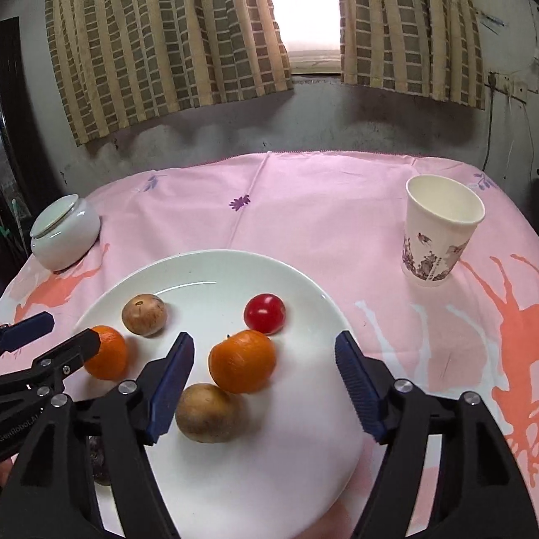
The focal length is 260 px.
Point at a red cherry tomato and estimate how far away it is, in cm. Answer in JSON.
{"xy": [265, 313], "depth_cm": 18.3}
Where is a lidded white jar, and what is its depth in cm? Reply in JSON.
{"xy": [64, 232], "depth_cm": 29.1}
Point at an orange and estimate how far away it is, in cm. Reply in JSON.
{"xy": [108, 352], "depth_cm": 16.1}
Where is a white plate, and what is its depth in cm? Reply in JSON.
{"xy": [203, 269], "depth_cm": 23.4}
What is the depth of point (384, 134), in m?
0.703
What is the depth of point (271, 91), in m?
0.626
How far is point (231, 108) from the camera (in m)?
0.739
